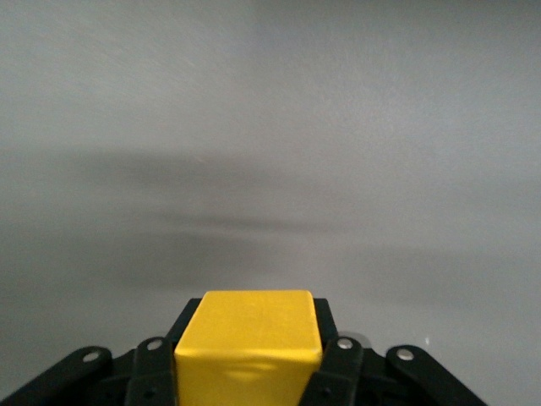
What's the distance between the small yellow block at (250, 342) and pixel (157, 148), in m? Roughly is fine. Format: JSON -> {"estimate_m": 0.22}
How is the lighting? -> Dim and soft, with blurry shadows
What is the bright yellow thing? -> It is a smooth, plain yellow block.
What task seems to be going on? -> Gripping or moving a block
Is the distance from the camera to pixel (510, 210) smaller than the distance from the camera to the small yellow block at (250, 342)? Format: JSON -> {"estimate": false}
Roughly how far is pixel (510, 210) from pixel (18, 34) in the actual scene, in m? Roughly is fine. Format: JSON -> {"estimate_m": 0.44}
